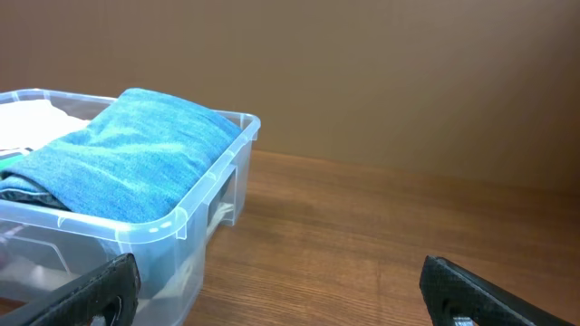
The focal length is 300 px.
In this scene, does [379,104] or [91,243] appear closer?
[91,243]

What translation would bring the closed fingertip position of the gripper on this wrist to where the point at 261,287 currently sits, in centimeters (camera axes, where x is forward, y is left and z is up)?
(22.3, 2.8, -10.1)

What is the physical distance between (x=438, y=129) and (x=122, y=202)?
1.777ft

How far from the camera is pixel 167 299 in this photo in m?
0.242

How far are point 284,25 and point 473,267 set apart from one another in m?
0.476

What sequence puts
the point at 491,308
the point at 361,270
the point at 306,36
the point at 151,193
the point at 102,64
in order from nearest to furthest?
1. the point at 491,308
2. the point at 151,193
3. the point at 361,270
4. the point at 306,36
5. the point at 102,64

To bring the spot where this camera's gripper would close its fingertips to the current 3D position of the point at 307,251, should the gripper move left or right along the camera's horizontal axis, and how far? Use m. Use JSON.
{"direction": "right", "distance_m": 0.026}

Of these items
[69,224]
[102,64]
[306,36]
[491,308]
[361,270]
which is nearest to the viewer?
[491,308]

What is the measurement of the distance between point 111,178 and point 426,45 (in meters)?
0.514

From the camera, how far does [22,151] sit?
32.5 cm

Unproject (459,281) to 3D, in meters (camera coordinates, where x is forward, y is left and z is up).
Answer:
(0.077, -0.045, -0.032)

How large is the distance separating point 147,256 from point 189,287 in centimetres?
9.2

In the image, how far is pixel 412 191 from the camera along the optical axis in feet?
1.731

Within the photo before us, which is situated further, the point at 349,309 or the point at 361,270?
the point at 361,270

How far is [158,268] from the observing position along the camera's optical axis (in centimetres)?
21.8

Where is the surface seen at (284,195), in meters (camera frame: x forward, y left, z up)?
(0.489, 0.005, -0.055)

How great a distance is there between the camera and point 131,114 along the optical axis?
370mm

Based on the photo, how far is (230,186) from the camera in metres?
0.373

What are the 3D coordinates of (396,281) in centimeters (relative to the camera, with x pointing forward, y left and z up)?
(33.6, -12.5, -13.7)

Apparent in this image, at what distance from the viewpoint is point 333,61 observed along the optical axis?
541mm

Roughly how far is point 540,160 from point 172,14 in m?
0.753

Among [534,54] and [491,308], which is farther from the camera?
[534,54]

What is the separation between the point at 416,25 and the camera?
1.621 feet

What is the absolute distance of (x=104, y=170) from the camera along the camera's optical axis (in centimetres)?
27.4

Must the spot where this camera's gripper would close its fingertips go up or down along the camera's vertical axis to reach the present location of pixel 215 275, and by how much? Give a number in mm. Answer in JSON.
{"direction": "down", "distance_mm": 93}

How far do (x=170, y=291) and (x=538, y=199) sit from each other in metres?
0.629

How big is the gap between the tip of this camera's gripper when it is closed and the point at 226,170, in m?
0.211
